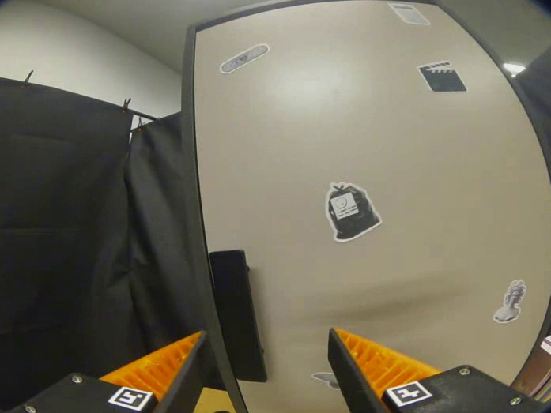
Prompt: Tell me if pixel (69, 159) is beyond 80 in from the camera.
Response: No

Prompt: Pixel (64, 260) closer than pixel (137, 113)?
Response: Yes

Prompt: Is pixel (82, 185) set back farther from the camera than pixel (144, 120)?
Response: No

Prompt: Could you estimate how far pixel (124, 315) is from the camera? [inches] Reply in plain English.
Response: The estimated depth of pixel (124, 315) from the camera is 35.7 in.

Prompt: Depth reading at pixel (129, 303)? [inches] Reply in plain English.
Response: In this image, the depth of pixel (129, 303) is roughly 37.4 in.

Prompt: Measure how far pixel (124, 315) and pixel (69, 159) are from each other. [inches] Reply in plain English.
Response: The direct distance between pixel (124, 315) and pixel (69, 159) works out to 33.9 in.

